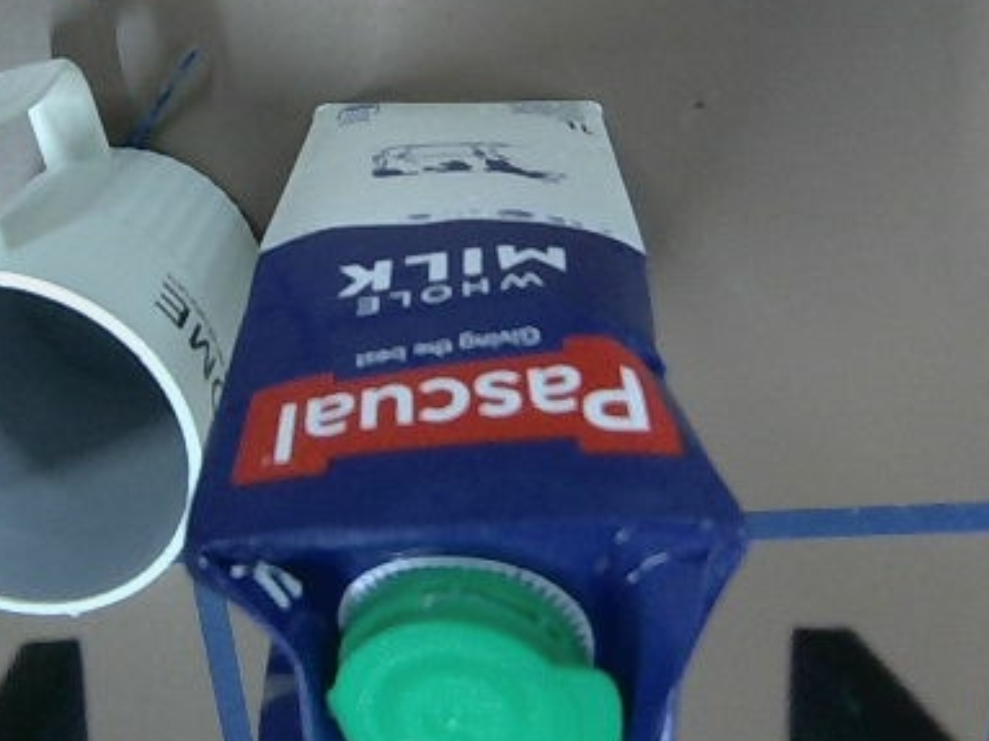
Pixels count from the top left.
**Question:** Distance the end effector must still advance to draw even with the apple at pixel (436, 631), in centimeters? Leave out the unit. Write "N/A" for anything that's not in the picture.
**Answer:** N/A

